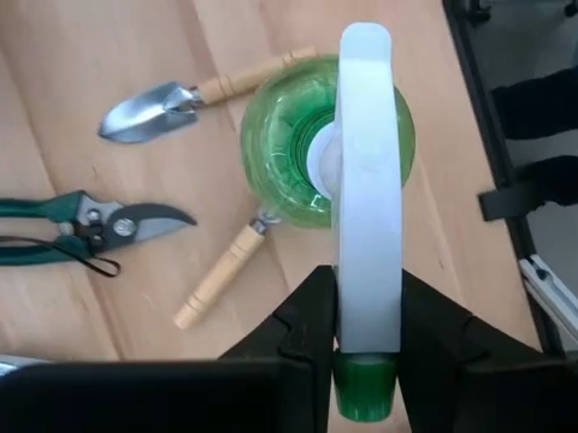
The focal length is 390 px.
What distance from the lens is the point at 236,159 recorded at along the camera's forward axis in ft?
1.014

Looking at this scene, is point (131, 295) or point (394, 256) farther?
point (131, 295)

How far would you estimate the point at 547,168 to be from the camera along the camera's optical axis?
1122mm

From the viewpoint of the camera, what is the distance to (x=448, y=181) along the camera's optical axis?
1.059 ft

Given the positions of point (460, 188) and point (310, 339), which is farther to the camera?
point (460, 188)

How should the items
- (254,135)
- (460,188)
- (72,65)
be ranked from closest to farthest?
(254,135)
(72,65)
(460,188)

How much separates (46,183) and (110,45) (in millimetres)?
112

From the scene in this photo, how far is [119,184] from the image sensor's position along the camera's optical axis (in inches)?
11.93

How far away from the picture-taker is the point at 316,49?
311 mm

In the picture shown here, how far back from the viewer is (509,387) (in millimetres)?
43

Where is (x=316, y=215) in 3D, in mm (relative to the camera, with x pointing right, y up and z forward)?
(13, 0, 178)

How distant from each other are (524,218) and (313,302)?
0.318 m

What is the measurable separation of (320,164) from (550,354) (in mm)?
334

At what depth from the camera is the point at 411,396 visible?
7.9 cm

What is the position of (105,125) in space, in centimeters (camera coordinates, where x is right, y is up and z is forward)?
(-13.3, 6.6, 29.8)

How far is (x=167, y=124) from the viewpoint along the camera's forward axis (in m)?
0.303

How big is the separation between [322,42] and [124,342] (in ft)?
0.916

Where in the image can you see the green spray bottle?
(325, 152)
